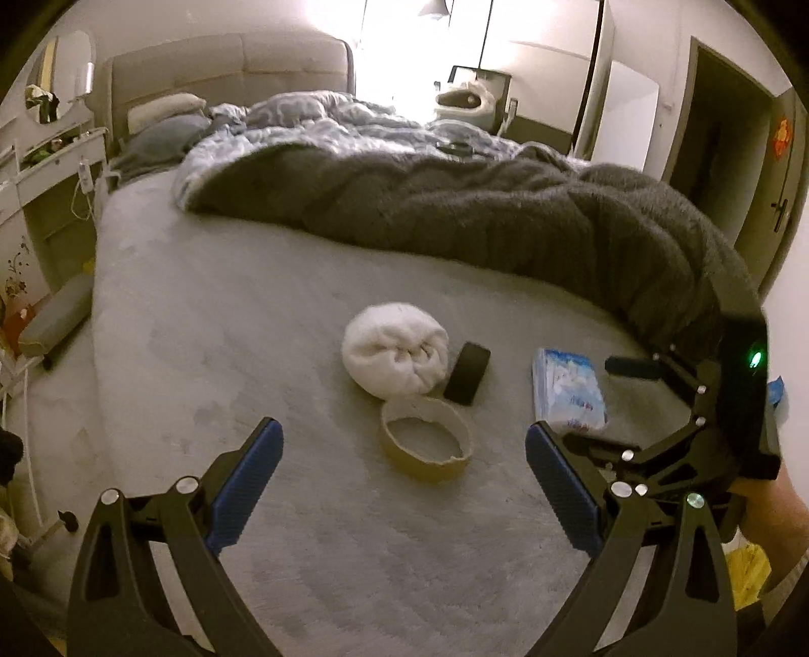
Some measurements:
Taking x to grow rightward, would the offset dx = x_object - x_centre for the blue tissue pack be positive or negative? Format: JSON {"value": "positive"}
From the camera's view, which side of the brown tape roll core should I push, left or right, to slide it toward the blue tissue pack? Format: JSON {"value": "left"}
